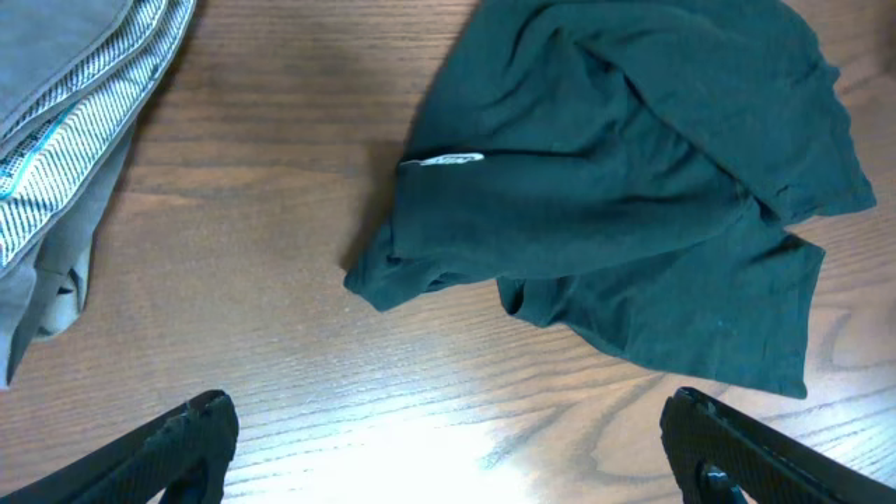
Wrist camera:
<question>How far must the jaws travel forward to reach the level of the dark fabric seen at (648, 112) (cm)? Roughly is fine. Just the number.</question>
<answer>30</answer>
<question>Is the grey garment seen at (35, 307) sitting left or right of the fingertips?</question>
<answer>left</answer>
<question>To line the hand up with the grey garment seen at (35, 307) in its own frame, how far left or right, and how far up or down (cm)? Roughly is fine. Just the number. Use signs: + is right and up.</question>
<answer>[-19, -4]</answer>
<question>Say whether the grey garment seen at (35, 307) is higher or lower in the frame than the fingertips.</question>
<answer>higher</answer>
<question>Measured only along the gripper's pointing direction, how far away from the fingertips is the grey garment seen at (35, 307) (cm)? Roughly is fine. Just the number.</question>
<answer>10</answer>
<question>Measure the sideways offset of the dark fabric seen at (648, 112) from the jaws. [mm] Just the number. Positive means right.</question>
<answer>155</answer>
